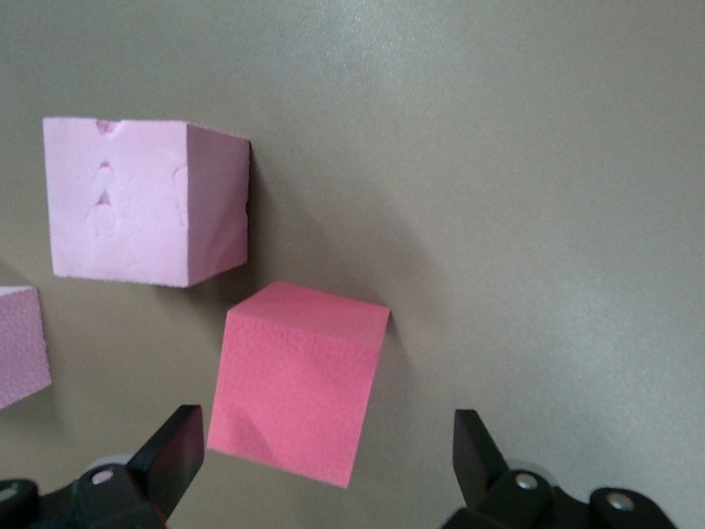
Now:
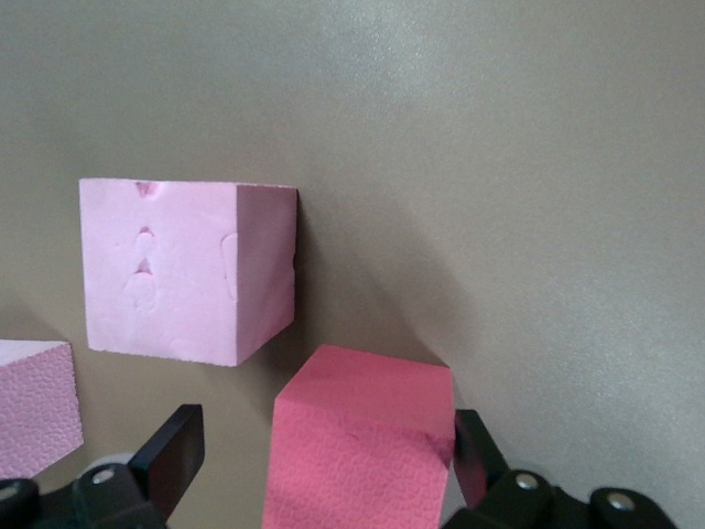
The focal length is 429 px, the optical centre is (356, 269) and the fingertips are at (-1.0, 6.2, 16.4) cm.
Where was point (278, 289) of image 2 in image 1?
[230, 228]
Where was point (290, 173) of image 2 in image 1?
[243, 126]
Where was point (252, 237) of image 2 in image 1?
[203, 174]
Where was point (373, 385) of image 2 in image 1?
[315, 310]
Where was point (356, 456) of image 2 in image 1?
[295, 363]
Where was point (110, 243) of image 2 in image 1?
[73, 177]
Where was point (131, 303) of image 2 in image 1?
[93, 232]
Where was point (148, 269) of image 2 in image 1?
[108, 200]
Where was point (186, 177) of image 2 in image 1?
[143, 118]
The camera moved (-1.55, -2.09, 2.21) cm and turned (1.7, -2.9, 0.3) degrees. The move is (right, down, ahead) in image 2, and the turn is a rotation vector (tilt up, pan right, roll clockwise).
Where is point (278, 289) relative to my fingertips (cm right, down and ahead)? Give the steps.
In image 1: (230, 228)
Lens distortion: small
With the camera's turn undone = (230, 228) rotated by (-1.7, 2.9, -0.3) degrees = (253, 242)
Shift in y = 242 − 289 = -47 px
Pixels from centre = 242 − 269 = -27 px
Depth = (focal length × move down − pixels from centre × move ahead) / shift = (429 × (-2.09) − (-27) × 2.21) / (-47) = (-896.61 − (-59.67)) / (-47) = -836.94 / (-47) = 17.8 cm
Right of the camera = (x − centre x) × depth / focal length = (278 − 356) × 17.8 / 429 = -3.2 cm
Down from the camera = (y − centre y) × depth / focal length = (289 − 269) × 17.8 / 429 = 0.8 cm
Offset = (right, down, depth) − fingertips = (-3.2, 0.8, 17.8) − (-1.0, 6.2, 16.4) = (-2.2, -5.4, 1.4) cm
Would the fingertips close on that exact spot? no
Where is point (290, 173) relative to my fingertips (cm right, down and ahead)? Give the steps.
In image 1: (243, 126)
Lens distortion: small
With the camera's turn undone = (243, 126) rotated by (-1.7, 2.9, -0.3) degrees = (266, 142)
Shift in y = 142 − 173 = -31 px
Pixels from centre = 142 − 269 = -127 px
Depth = (focal length × move down − pixels from centre × move ahead) / shift = (429 × (-2.09) − (-127) × 2.21) / (-31) = (-896.61 − (-280.67)) / (-31) = -615.94 / (-31) = 19.9 cm
Right of the camera = (x − centre x) × depth / focal length = (290 − 356) × 19.9 / 429 = -3.1 cm
Down from the camera = (y − centre y) × depth / focal length = (173 − 269) × 19.9 / 429 = -4.5 cm
Offset = (right, down, depth) − fingertips = (-3.1, -4.5, 19.9) − (-1.0, 6.2, 16.4) = (-2.1, -10.7, 3.5) cm
Would the fingertips close on that exact spot? no
